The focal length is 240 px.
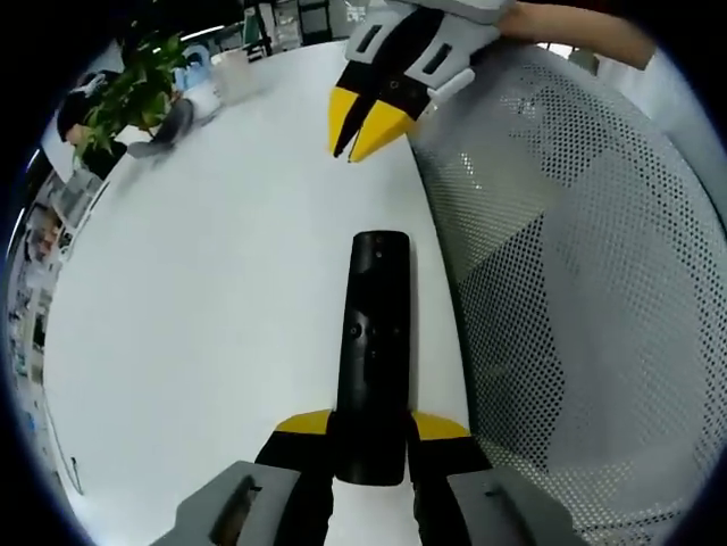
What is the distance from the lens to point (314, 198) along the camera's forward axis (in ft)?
0.622

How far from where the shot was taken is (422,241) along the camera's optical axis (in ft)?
0.553

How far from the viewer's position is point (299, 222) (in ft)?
0.591

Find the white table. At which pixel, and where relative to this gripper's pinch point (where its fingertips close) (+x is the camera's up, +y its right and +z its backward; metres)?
[203,307], offset (0.041, -0.135, -0.030)

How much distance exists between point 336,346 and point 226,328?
0.085 meters

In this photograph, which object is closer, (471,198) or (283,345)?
(283,345)

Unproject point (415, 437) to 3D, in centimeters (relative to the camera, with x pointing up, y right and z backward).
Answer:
(-5.6, 1.5, -8.2)

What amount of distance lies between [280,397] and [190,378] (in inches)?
3.20

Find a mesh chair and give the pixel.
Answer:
(591, 296)

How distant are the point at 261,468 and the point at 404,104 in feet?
0.588

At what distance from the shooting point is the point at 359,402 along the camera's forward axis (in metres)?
0.111

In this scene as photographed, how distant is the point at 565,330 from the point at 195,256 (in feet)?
1.020

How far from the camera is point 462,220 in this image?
185 millimetres

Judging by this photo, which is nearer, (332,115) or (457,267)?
(332,115)

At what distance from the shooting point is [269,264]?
6.55 inches

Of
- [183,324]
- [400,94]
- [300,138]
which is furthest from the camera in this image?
[300,138]

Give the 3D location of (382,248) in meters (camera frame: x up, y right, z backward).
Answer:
(0.028, 0.003, -0.142)

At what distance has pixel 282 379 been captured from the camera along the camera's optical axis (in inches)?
5.33

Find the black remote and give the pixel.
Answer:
(373, 342)

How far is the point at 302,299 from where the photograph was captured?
0.155 m
